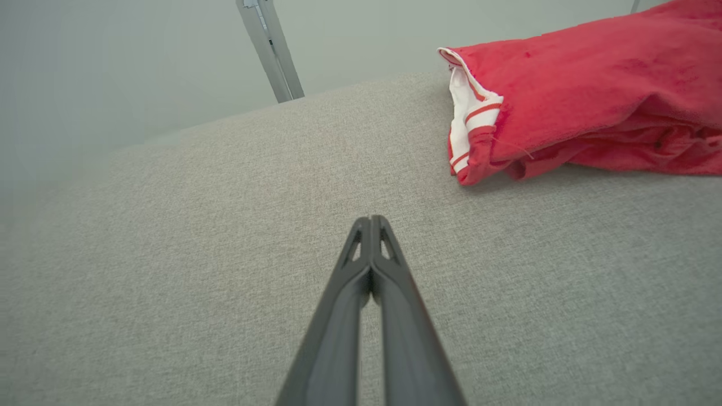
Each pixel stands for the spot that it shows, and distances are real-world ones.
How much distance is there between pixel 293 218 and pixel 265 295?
0.064 m

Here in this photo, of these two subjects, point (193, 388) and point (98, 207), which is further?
point (98, 207)

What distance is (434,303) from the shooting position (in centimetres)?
15.9

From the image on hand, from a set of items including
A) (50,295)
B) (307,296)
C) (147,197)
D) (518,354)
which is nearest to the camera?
(518,354)

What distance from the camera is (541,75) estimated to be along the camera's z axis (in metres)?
0.185

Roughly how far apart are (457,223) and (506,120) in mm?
75

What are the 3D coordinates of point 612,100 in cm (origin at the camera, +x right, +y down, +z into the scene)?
(14.6, -5.9, 15.3)

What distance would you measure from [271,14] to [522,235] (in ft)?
2.116

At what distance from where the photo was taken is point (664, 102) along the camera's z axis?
5.81 inches

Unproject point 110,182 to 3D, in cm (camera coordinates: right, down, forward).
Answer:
(-31.0, -2.6, 33.8)

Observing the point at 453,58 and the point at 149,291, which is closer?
the point at 149,291

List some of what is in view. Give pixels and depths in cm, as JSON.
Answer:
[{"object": "garment", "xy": [576, 96], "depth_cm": 16.3}]

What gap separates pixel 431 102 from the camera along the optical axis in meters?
0.309

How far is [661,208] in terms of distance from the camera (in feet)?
0.561

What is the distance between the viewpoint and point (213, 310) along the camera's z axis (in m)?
0.180

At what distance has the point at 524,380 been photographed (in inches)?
5.03

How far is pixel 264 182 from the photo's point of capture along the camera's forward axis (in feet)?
0.850

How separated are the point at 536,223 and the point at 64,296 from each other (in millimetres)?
369
